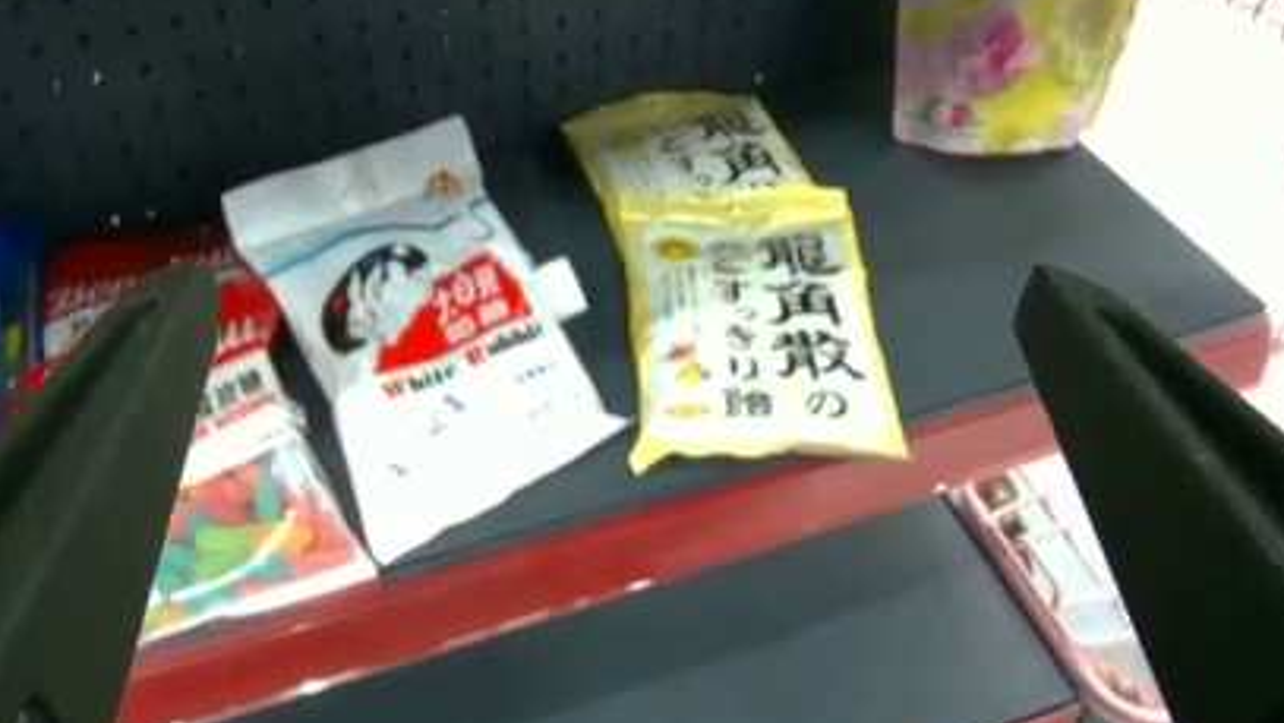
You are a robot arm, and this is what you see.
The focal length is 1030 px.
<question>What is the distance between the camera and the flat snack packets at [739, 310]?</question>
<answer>About 54.6cm.</answer>
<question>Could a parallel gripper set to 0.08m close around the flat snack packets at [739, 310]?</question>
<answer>No.</answer>
